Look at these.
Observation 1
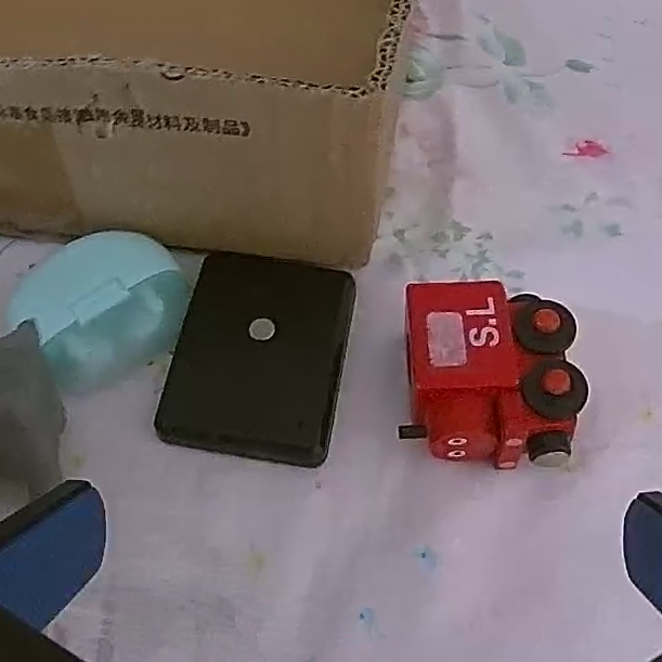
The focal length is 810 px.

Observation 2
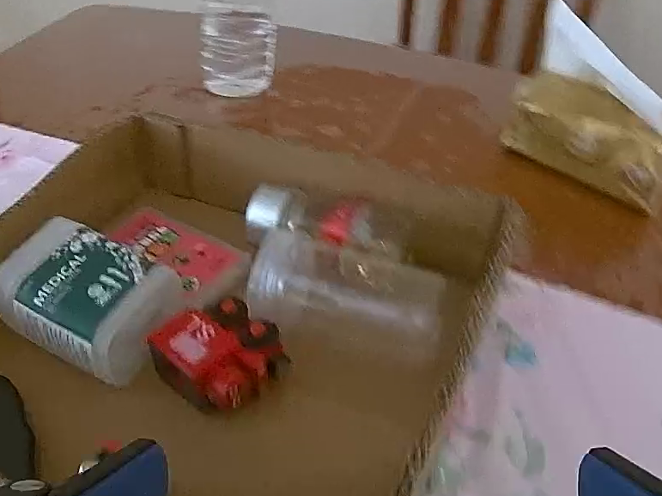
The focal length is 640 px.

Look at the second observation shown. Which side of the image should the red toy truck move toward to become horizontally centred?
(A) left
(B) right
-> B
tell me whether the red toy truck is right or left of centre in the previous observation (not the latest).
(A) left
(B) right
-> B
